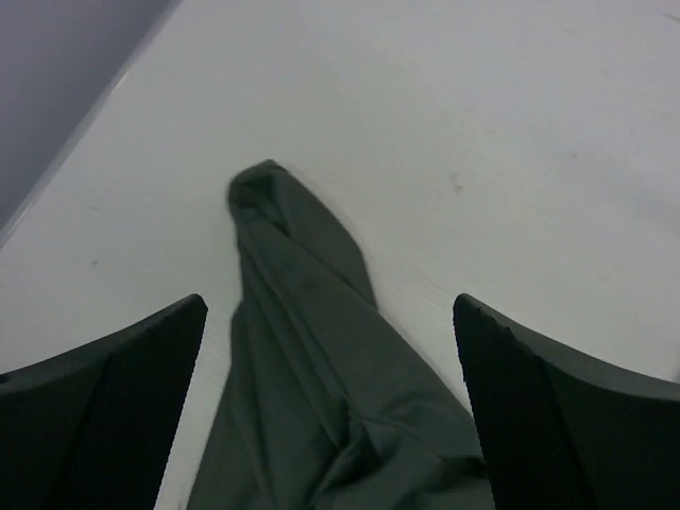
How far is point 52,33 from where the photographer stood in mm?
323

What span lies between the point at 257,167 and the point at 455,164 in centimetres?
16.8

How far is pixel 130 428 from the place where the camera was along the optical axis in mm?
96

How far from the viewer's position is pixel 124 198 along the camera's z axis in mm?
366

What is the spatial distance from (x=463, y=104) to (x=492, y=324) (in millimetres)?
286

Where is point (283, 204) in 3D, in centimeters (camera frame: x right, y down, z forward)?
(-5.3, -4.4, 34.3)

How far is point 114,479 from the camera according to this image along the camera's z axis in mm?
90

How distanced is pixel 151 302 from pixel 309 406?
0.16m

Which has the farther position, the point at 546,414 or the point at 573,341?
the point at 573,341

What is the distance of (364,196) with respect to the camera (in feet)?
1.14

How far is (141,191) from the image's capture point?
0.36 meters

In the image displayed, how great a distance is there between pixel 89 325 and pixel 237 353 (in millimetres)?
135

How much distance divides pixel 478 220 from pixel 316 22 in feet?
0.75

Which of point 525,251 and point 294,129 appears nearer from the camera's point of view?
point 525,251

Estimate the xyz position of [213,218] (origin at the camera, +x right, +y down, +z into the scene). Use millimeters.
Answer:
(-115, -34, 356)

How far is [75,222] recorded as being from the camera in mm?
367

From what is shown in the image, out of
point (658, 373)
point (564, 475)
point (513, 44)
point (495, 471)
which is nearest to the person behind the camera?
point (564, 475)

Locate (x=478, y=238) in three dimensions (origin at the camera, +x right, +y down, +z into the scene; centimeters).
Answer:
(10.7, -1.6, 33.5)

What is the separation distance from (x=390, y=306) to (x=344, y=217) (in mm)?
83

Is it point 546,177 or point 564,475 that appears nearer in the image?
point 564,475

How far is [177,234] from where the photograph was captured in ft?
1.17

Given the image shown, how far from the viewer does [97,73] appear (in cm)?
37.1

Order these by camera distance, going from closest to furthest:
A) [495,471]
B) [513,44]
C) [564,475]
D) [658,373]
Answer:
[564,475] → [495,471] → [658,373] → [513,44]
